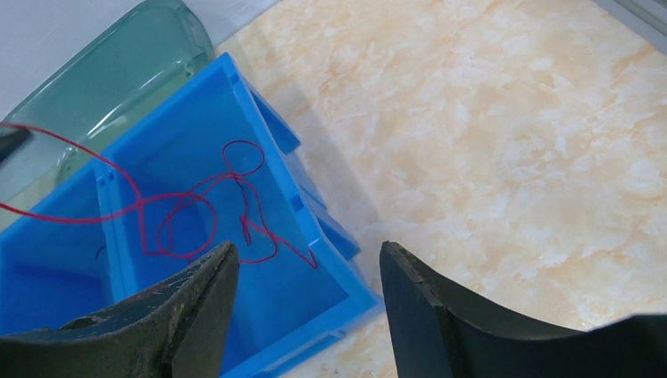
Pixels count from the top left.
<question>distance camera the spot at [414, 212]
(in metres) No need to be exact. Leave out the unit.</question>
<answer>0.33</answer>
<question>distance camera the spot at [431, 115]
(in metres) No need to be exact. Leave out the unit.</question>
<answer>0.36</answer>
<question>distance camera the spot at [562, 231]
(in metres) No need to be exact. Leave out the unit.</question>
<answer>0.28</answer>
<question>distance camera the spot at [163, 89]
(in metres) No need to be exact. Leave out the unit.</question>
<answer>0.54</answer>
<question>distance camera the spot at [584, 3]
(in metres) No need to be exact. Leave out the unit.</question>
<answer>0.35</answer>
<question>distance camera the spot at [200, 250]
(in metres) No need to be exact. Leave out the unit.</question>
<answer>0.38</answer>
